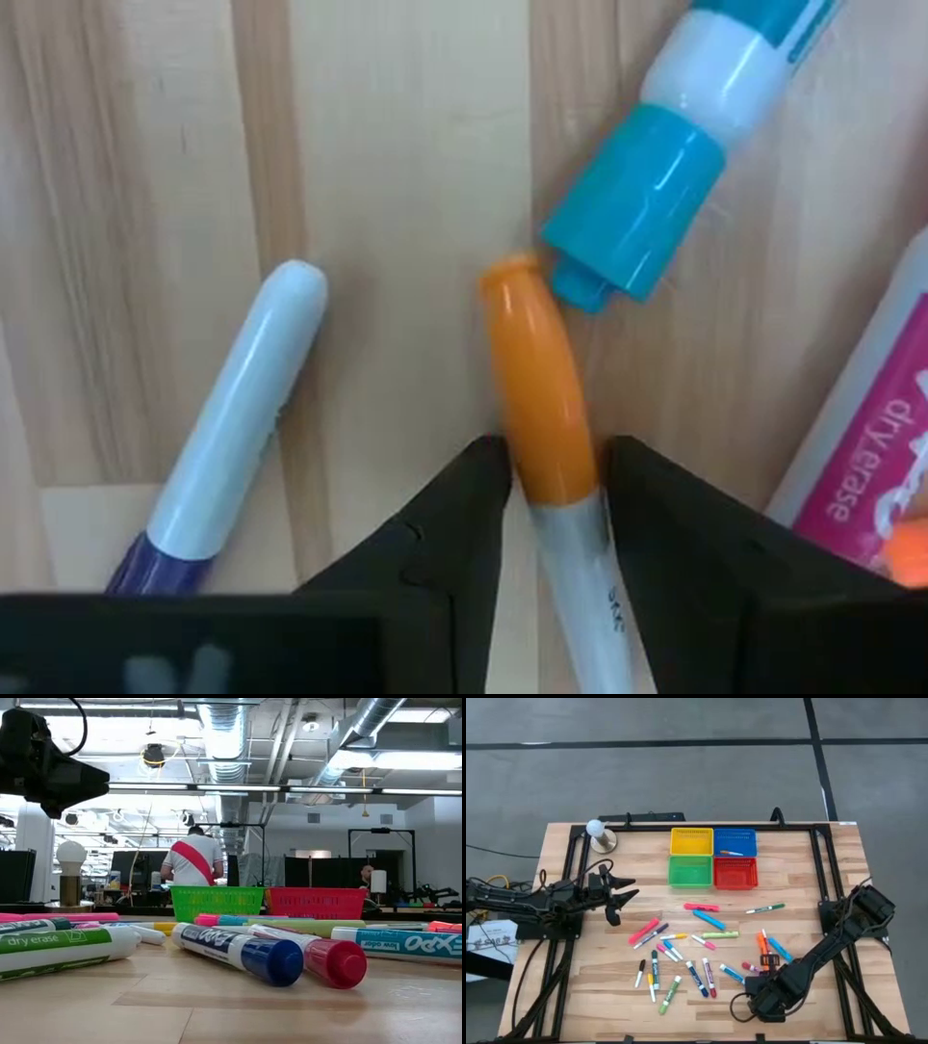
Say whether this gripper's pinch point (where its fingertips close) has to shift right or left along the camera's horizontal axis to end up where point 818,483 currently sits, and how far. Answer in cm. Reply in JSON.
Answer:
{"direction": "right", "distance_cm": 3.2}

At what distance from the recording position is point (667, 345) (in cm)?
9.1

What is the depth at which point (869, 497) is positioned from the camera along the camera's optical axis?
3.11 inches

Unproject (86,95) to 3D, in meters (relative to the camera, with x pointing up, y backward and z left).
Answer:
(0.033, -0.083, 0.049)

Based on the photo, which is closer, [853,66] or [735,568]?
[735,568]

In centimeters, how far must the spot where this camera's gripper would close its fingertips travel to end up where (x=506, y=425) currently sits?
2.3

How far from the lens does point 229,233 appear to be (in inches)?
3.41

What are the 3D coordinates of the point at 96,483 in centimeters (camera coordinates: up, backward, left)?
(-2.0, -9.4, 5.4)

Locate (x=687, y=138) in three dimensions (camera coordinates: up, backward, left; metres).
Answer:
(0.024, -0.069, -0.025)

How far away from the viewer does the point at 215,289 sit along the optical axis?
0.088 meters

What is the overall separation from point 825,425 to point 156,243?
9.4 cm

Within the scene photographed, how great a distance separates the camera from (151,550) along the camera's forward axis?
0.305ft

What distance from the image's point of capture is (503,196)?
3.38 inches

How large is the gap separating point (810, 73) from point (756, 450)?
0.055m

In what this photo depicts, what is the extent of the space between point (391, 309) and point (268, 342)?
0.68 inches

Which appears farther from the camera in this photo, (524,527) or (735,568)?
(524,527)

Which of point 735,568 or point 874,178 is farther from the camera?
point 874,178

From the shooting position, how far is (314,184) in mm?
86

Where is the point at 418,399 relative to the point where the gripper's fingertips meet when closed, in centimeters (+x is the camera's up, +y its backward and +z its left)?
(1.1, 1.5, 2.2)

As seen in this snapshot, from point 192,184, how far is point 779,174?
8.0cm

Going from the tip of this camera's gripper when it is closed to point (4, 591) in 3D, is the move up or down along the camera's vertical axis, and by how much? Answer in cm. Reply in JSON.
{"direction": "down", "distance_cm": 1.9}

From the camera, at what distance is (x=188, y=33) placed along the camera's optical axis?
0.081 metres

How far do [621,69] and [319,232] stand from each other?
4.6 cm

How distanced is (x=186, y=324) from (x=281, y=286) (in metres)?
0.015

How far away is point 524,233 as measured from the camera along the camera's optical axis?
8.7 centimetres
